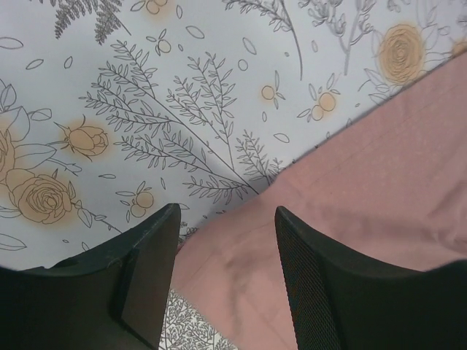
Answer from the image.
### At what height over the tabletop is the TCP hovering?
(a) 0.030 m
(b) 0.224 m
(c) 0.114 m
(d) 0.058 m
(a)

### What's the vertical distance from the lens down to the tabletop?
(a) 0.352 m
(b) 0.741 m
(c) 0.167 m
(c)

